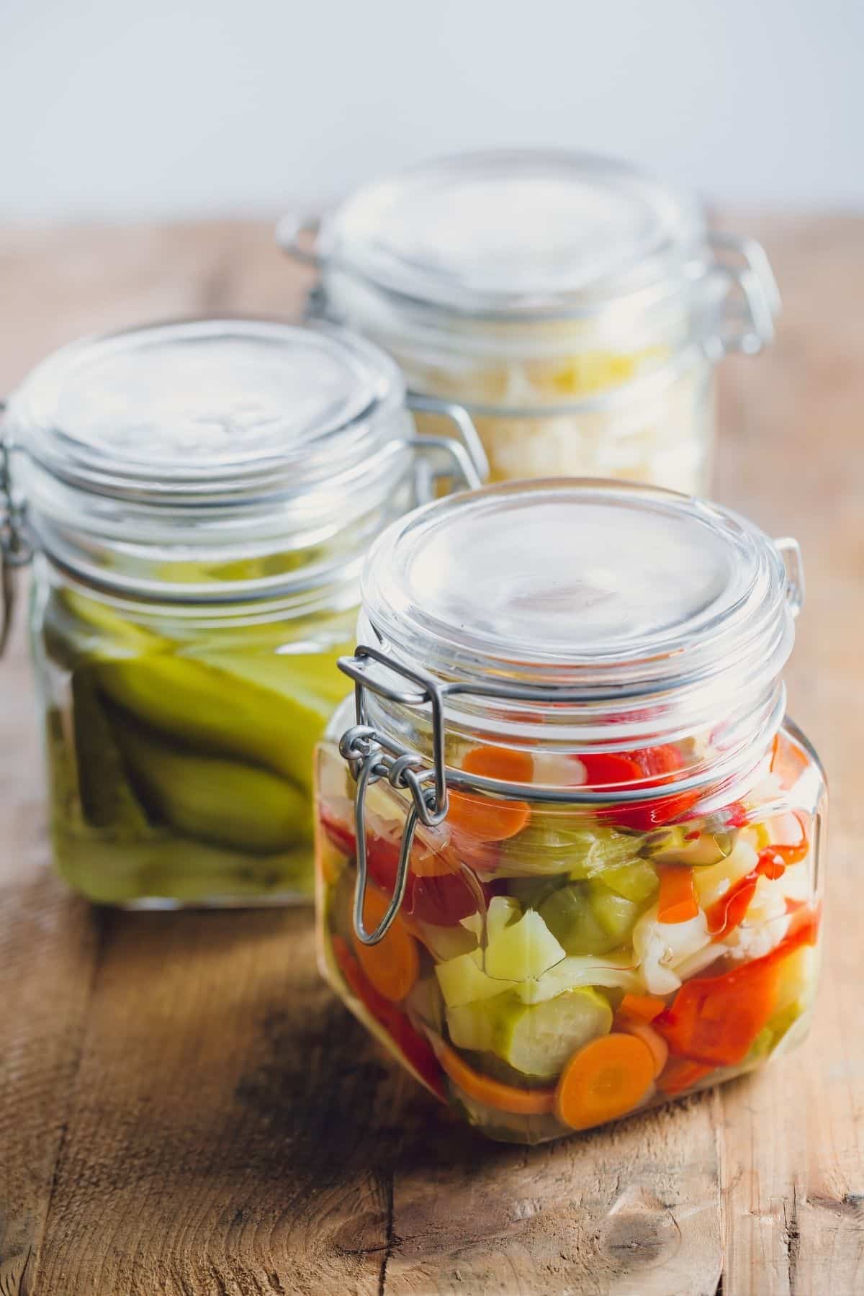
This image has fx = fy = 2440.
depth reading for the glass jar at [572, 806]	50.3 cm
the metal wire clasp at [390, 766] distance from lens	50.7 cm
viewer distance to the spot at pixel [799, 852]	53.0 cm
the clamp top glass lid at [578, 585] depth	52.5 cm
